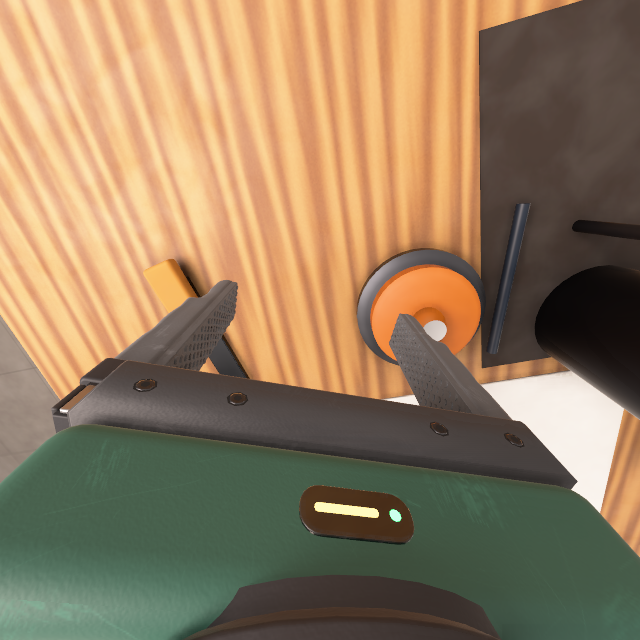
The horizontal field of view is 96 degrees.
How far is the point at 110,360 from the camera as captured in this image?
0.274 ft

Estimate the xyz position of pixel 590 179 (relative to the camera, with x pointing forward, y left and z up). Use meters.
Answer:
(0.230, -0.219, 0.114)

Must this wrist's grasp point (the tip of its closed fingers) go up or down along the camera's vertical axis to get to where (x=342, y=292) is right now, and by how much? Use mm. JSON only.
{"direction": "up", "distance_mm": 23}

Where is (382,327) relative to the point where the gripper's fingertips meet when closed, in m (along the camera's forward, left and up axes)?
(0.071, -0.058, -0.010)

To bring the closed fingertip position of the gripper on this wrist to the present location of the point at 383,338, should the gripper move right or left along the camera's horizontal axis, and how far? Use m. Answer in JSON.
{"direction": "right", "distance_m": 0.060}

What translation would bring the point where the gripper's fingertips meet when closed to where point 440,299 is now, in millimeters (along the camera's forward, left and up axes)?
(59, -105, 14)

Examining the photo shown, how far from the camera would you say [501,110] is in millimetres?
214

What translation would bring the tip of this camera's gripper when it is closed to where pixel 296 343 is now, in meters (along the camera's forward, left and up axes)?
(0.114, 0.023, -0.028)

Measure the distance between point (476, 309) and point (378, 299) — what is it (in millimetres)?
85

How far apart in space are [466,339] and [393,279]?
88mm

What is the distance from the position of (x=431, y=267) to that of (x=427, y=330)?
2.09 inches

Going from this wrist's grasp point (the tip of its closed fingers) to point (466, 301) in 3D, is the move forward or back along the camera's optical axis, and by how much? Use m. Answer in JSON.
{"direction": "forward", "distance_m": 0.058}

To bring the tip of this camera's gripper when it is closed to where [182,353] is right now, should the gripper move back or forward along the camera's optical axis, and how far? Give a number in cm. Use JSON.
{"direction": "back", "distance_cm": 8.3}

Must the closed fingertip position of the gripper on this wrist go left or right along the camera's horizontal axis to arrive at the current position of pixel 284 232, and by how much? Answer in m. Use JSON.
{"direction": "left", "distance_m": 0.030}

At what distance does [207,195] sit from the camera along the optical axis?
24.7cm

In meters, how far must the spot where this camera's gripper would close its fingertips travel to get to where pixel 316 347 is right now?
0.120

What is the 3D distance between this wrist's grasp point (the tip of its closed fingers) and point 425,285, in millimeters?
109

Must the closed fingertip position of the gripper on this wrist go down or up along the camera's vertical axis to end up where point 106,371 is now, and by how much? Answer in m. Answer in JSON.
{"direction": "down", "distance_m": 0.018}

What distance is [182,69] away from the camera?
21.3cm

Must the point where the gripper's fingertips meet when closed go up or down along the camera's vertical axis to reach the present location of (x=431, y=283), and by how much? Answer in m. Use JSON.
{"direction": "up", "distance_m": 0.027}
